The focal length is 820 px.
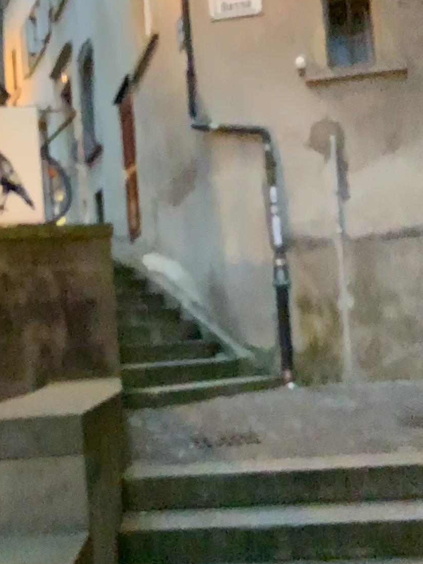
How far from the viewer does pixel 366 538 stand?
317cm

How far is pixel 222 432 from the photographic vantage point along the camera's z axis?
4.63 meters

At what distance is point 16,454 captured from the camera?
2.35 m

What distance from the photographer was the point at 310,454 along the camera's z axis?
3.81 meters

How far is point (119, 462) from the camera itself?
343 centimetres

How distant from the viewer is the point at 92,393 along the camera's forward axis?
3.26 meters

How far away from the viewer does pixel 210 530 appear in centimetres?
323

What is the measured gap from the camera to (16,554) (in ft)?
6.82
